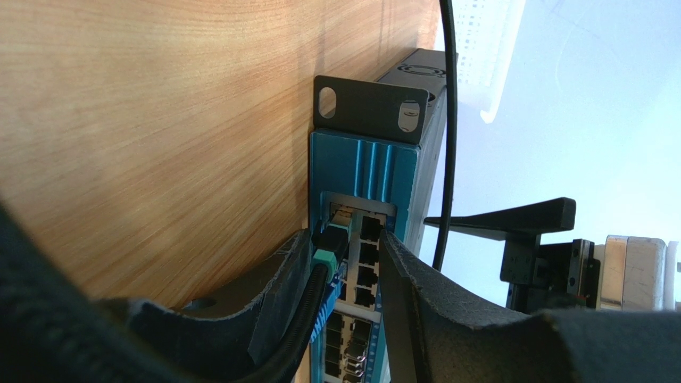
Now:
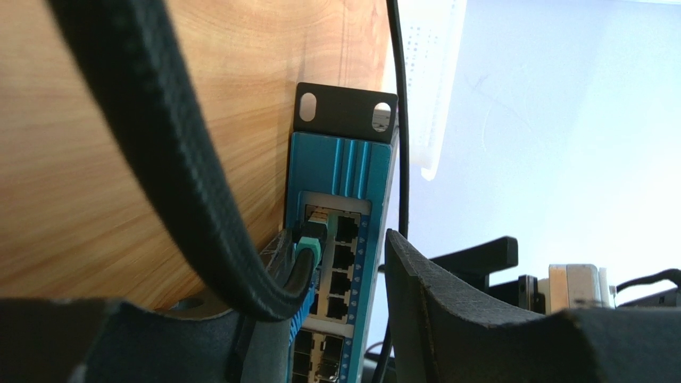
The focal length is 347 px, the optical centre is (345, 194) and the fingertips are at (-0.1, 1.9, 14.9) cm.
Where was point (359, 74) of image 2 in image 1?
[410, 13]
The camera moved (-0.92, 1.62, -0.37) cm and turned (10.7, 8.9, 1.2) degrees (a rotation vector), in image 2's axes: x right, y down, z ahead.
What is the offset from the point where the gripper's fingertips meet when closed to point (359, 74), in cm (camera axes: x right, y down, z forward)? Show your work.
Match in image 1: (410, 13)
Lens distortion: small
Corrected for the turn = (410, 13) rotated by (-10.7, -8.9, -1.2) degrees = (350, 90)
Parallax in y = 90 - 74 = 16 px
Pixels from centre = 90 - 194 = -104 px
Depth = (focal length * move down - pixels from centre * move ahead) / parallax = (347 * 1.62 - (-104) * (-0.37)) / 16 = (562.14 - 38.48) / 16 = 523.66 / 16 = 32.7 cm
Right of the camera = (x - centre x) * depth / focal length = (359 - 345) * 32.7 / 347 = 1.3 cm
Down from the camera = (y - centre y) * depth / focal length = (74 - 194) * 32.7 / 347 = -11.3 cm
From the fingertips = (right, down, depth) - fingertips = (1.3, -11.3, 32.7) - (-0.1, 1.9, 14.9) = (1.4, -13.2, 17.8) cm
Is that point where the fingertips would close? no
